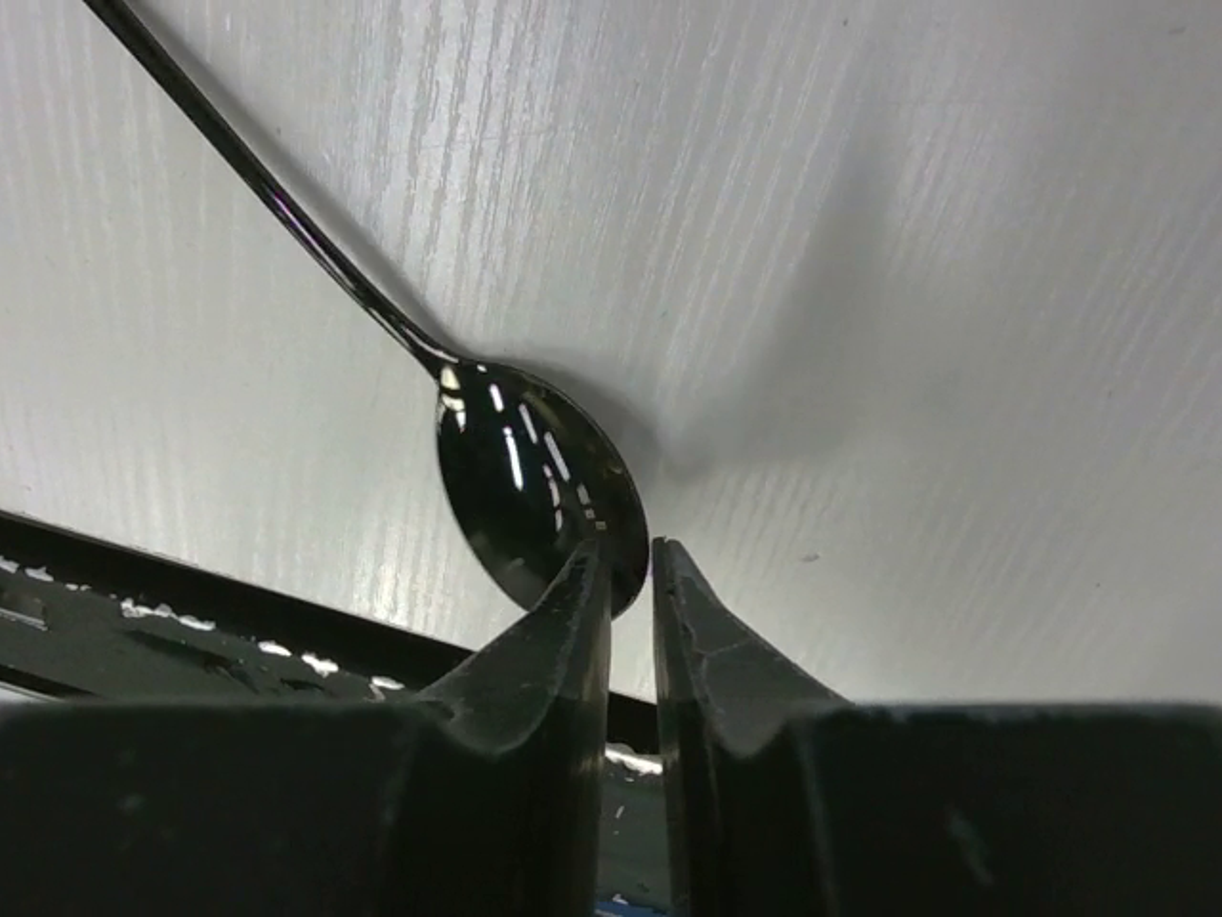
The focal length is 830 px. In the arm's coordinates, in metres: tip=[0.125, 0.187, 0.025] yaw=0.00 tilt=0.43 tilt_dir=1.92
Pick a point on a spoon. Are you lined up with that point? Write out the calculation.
Spoon: pixel (531, 467)
Where the gripper would land: (641, 511)
Offset right in the picture ≈ -0.021 m
Offset up in the picture ≈ 0.009 m
Picture right, in the arm's axes = (cos(yaw), sin(yaw)) = (cos(0.00), sin(0.00)) = (1.000, 0.000)
Picture up, in the arm's axes = (-sin(yaw), cos(yaw)) = (0.000, 1.000)
Move = offset right × picture right + offset up × picture up = -0.021 × (1.000, 0.000) + 0.009 × (0.000, 1.000) = (-0.021, 0.009) m
New position = tip + move = (0.125, 0.187) + (-0.021, 0.009) = (0.104, 0.196) m
Distance to move = √((-0.021)² + 0.009²) = 0.023 m
Lined up (within 0.02 m)? 0.023 ≥ 0.02, so no
